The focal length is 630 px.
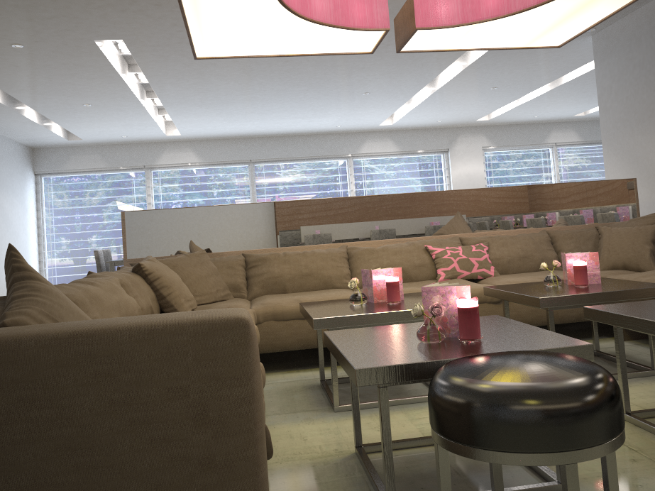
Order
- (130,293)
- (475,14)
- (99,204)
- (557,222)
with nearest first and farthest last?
(130,293) < (475,14) < (557,222) < (99,204)

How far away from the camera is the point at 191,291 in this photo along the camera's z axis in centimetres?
363

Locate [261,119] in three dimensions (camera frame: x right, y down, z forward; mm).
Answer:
(-974, -1857, 9154)

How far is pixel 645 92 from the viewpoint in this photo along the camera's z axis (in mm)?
5289

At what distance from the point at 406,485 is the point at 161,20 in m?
4.06

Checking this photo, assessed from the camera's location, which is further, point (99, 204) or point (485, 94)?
point (99, 204)

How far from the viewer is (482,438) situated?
4.25 ft

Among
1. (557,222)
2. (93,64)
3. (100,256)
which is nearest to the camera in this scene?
(557,222)

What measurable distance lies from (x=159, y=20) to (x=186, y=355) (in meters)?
4.22

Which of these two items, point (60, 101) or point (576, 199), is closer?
point (576, 199)

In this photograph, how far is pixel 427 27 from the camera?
3.53 metres

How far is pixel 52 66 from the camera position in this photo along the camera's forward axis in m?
5.77

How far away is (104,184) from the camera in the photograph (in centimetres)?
1059

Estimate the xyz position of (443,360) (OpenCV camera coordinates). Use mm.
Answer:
(302, 300, 1663)

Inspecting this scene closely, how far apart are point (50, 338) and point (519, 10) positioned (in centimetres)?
307

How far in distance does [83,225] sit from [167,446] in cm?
1016

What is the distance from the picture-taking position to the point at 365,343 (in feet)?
6.48

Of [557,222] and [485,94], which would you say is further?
[485,94]

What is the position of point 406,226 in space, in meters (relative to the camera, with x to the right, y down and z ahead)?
(0.57, -0.14, 4.48)

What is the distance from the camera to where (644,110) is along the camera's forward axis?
533cm

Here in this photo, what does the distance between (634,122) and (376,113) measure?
4.38m

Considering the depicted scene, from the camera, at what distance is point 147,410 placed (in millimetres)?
1147

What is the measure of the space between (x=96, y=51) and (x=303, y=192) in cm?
579
